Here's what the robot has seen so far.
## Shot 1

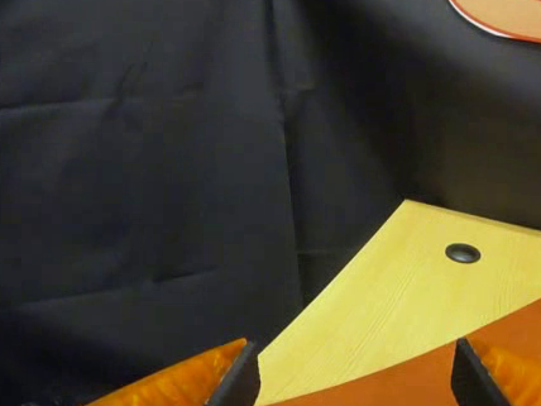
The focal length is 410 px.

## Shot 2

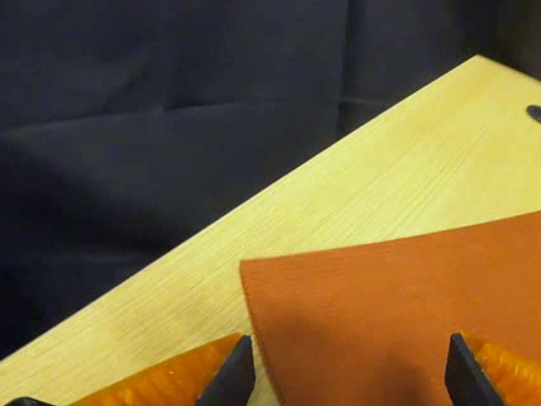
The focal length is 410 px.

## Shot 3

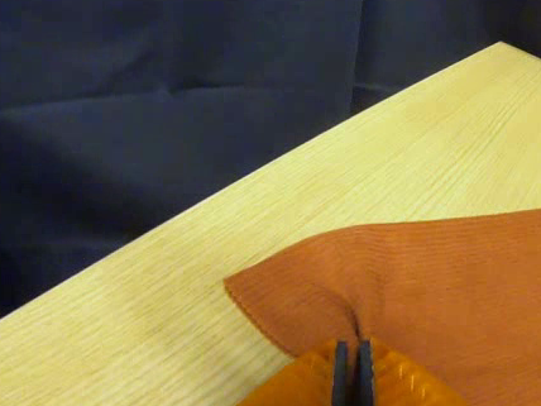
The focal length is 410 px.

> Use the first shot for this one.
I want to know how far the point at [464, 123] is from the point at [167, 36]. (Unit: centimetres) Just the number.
48.2
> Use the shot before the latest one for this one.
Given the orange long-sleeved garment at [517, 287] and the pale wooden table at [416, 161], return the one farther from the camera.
pale wooden table
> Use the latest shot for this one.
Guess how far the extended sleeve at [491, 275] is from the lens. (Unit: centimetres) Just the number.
19.0
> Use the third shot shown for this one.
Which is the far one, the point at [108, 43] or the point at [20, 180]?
point at [20, 180]
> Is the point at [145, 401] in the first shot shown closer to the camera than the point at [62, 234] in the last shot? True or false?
true
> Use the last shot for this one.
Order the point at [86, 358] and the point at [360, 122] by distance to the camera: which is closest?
point at [86, 358]
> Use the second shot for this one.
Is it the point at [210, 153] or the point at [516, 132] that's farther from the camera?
point at [210, 153]
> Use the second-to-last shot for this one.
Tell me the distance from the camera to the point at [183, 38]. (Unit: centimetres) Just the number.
51.2
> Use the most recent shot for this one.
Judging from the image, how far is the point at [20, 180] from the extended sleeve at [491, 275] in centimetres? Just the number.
68.5
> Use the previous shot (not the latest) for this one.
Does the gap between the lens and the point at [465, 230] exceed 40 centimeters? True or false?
false
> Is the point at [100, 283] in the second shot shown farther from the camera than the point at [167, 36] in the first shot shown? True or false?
true
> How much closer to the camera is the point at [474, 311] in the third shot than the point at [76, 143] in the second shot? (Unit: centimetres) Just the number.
39.6
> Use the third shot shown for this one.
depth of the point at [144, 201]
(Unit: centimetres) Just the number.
68.0
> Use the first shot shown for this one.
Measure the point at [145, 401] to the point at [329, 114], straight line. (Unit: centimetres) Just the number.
63.2
